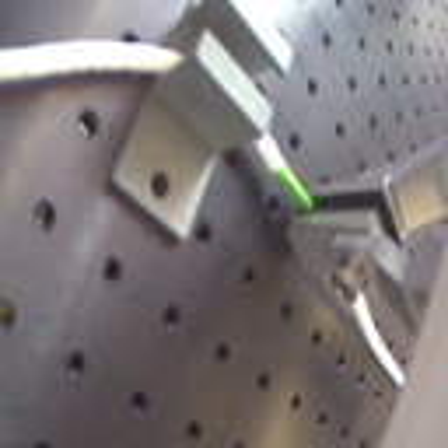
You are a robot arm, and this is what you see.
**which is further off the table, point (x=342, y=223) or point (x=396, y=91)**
point (x=342, y=223)

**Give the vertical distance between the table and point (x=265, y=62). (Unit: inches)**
0.9 in

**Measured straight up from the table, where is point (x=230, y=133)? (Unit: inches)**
0.7 in

